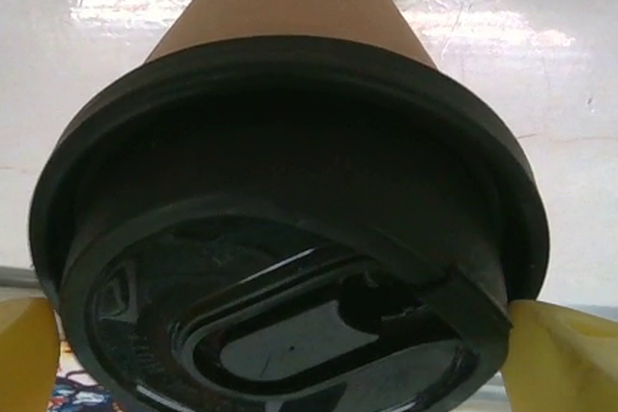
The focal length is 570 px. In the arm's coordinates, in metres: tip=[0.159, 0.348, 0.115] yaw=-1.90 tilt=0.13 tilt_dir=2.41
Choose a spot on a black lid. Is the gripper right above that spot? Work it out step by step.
Black lid: pixel (290, 255)
Where the gripper would land: (280, 327)
Error right in the image ≈ 0.002 m
Error up in the image ≈ 0.023 m
Image right, in the arm's axes = (cos(yaw), sin(yaw)) = (cos(-1.90), sin(-1.90)) = (-0.323, -0.946)
Image up, in the arm's axes = (-sin(yaw), cos(yaw)) = (0.946, -0.323)
Move = error right · image right + error up · image up = 0.002 · (-0.323, -0.946) + 0.023 · (0.946, -0.323) = (0.021, -0.009) m
Goal = tip + move = (0.159, 0.348) + (0.021, -0.009) = (0.180, 0.339) m
Length of the move = √(0.021² + (-0.009)²) = 0.023 m
Lined up (within 0.02 m)? 0.023 ≥ 0.02, so no
